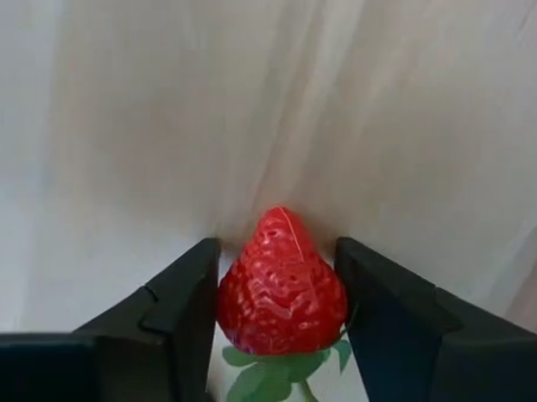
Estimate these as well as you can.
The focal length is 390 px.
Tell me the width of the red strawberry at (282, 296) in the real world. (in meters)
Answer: approx. 0.028 meters
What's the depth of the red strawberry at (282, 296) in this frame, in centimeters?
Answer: approx. 8.4 centimeters
